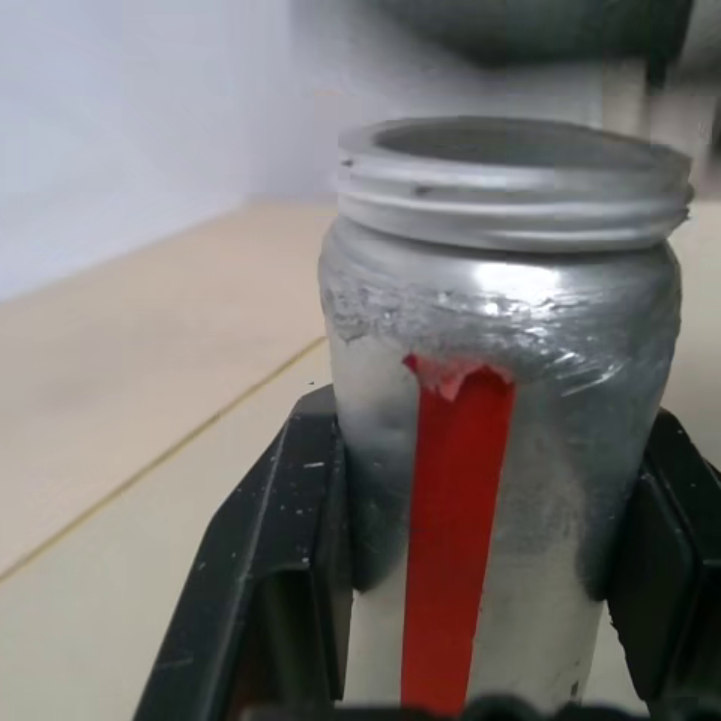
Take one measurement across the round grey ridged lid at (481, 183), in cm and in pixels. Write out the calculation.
True span ≈ 3.6 cm
Endpoints: (340, 175), (691, 195)
Apparent span = √((691 - 340)² + (195 - 175)²) = 352 px
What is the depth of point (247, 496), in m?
0.066
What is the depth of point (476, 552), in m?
0.066
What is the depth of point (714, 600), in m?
0.061
